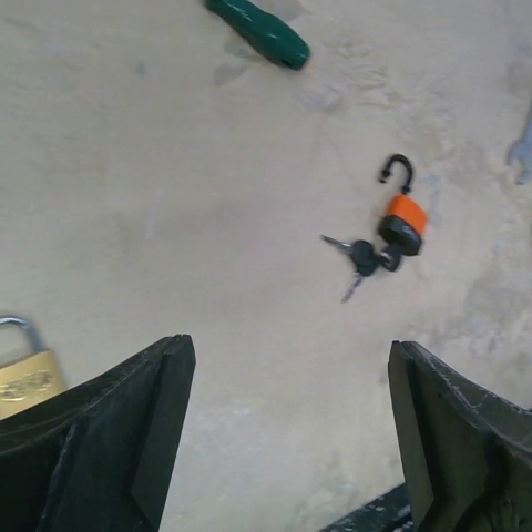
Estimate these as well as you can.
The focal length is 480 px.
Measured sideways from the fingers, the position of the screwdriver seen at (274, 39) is 0.9 in to the left.
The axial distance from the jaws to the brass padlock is 2.1 in.
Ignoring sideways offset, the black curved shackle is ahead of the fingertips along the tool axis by 11.9 in.
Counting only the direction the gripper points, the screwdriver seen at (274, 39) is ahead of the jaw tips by 11.3 in.
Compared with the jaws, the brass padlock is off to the left.
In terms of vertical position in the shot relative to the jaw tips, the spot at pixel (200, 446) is further down.
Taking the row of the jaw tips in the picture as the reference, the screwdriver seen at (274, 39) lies above it.
